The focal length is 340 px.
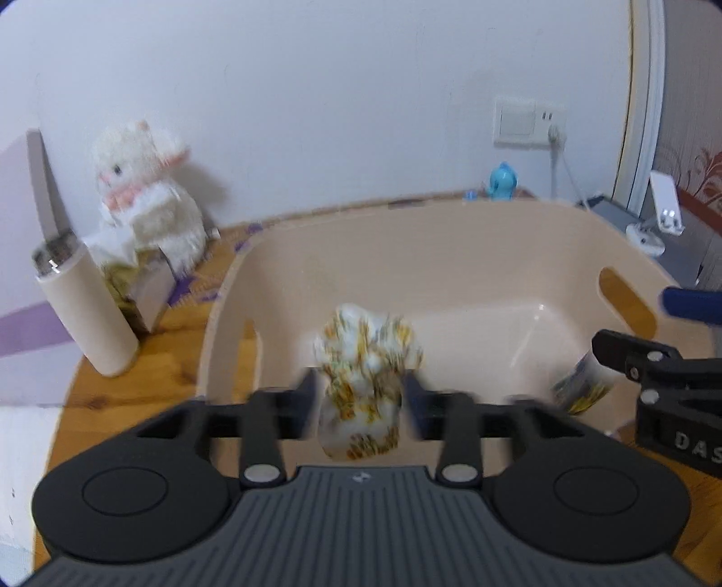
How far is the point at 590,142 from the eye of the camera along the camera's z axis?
1.822 ft

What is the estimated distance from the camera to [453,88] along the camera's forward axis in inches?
18.08

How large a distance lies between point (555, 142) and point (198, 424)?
0.714 metres

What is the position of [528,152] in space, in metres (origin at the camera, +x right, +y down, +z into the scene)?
(0.322, -0.275, 0.553)

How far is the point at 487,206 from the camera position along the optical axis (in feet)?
0.857

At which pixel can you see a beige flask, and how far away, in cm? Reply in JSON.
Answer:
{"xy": [86, 312], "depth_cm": 24.3}

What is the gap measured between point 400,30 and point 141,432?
54.9cm

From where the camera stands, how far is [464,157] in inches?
21.32

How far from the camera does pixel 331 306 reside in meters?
0.297

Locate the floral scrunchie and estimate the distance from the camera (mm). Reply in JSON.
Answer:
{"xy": [366, 361], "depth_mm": 142}

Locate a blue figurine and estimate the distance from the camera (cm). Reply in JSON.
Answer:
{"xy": [502, 181], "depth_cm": 49.2}

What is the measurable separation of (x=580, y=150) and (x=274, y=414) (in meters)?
0.767

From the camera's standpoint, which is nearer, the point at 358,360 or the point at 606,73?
the point at 358,360

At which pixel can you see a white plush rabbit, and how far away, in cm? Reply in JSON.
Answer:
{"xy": [145, 199], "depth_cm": 35.1}

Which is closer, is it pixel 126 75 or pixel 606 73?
pixel 126 75

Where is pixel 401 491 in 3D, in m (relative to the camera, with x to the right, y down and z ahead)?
(0.007, 0.037, 0.055)

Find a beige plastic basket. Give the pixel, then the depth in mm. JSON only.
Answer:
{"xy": [451, 253], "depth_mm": 283}

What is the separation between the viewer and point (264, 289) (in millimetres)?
249

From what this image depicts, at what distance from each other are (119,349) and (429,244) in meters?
0.328

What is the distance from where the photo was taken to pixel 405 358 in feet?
0.484

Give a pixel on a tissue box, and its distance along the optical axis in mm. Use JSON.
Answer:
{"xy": [145, 289], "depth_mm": 335}

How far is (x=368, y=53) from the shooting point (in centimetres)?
40.6

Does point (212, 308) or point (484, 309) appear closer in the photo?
point (484, 309)
